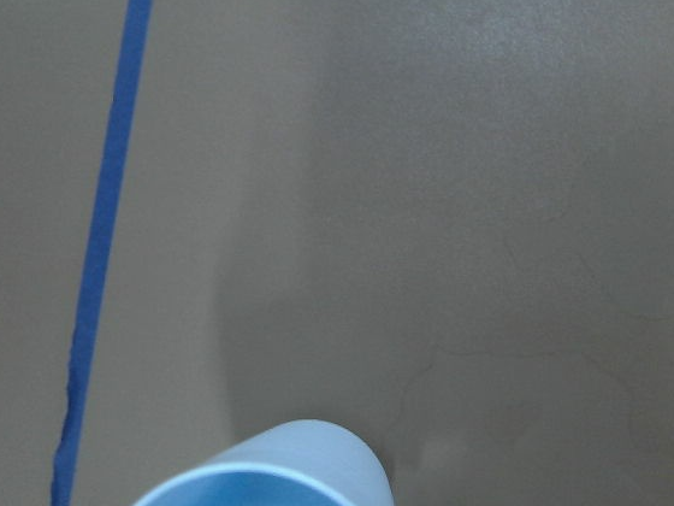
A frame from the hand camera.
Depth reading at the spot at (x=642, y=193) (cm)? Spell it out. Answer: nineteen centimetres
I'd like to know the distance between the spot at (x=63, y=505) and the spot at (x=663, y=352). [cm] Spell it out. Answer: twenty-four centimetres
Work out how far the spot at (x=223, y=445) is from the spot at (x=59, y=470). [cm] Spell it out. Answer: seven centimetres
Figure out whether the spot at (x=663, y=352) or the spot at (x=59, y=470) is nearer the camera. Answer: the spot at (x=663, y=352)
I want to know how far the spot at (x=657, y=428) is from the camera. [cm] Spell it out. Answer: nineteen centimetres
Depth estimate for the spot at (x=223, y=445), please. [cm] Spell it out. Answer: twenty-one centimetres
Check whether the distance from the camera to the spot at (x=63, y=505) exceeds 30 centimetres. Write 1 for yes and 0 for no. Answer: 0
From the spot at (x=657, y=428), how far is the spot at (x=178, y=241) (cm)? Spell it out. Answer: nineteen centimetres
